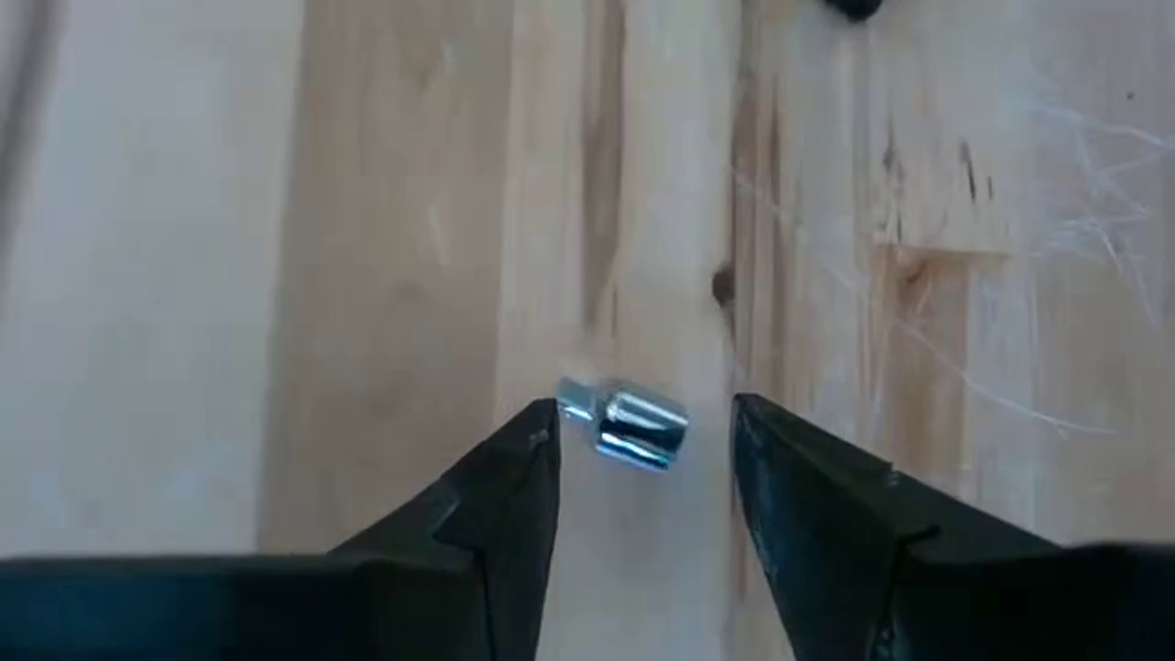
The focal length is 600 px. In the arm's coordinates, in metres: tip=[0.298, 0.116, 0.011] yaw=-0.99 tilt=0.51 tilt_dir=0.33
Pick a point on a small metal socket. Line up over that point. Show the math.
Small metal socket: at (637, 423)
Spot straight below the gripper: (634, 425)
Error right in the picture ≈ 0.001 m
Error up in the picture ≈ 0.000 m
Picture right, in the arm's axes = (cos(yaw), sin(yaw)) = (cos(-0.99), sin(-0.99)) = (0.549, -0.836)
Picture up, in the arm's axes = (-sin(yaw), cos(yaw)) = (0.836, 0.549)
Move = error right × picture right + error up × picture up = 0.001 × (0.549, -0.836) + 0.000 × (0.836, 0.549) = (0.001, -0.001) m
New position = tip + move = (0.298, 0.116) + (0.001, -0.001) = (0.299, 0.115) m
Length of the move = √(0.001² + (-0.001)²) = 0.001 m
Lined up before the move (within 0.02 m)? 0.001 < 0.02, so yes
